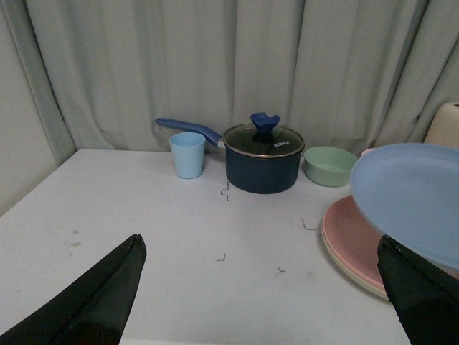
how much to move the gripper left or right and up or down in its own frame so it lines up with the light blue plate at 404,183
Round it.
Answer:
24 centimeters right, then 14 centimeters down
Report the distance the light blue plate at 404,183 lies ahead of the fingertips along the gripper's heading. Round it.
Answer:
about 27 centimeters
